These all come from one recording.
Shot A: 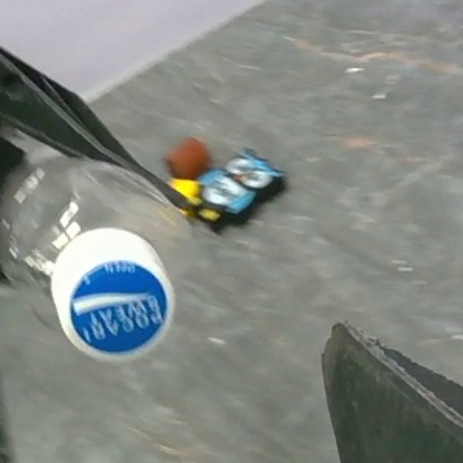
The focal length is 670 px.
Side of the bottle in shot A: left.
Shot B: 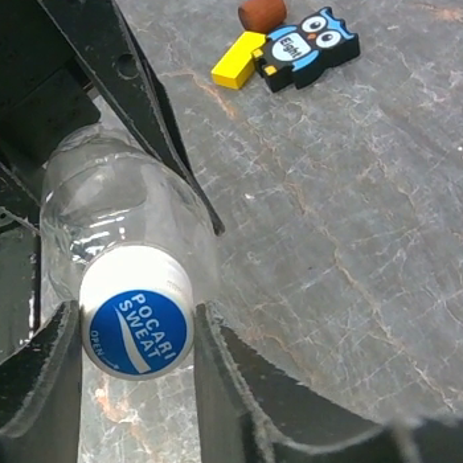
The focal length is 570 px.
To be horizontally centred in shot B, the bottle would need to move right.
